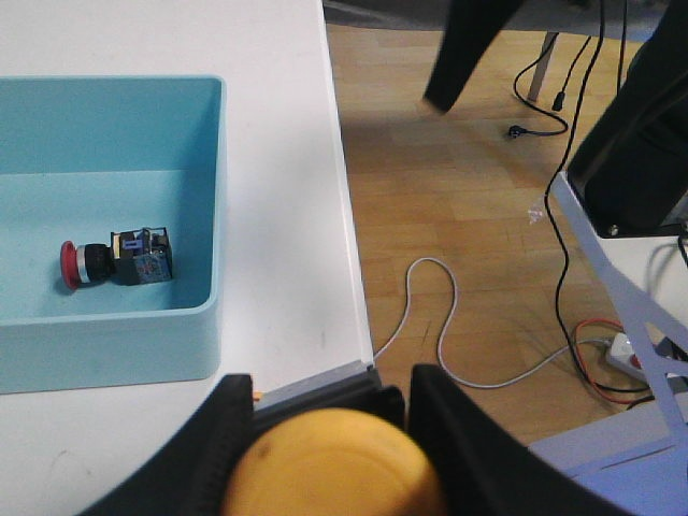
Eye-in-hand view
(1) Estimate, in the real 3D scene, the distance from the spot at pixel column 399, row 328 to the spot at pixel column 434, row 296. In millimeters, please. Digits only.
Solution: 134
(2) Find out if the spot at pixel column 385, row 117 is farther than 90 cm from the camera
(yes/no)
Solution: yes
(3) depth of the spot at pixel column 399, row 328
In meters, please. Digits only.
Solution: 1.271
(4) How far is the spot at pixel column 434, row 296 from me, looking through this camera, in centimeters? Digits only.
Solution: 133.2
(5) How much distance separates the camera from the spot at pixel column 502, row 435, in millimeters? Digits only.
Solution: 76
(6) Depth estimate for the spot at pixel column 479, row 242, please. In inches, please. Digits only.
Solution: 57.3
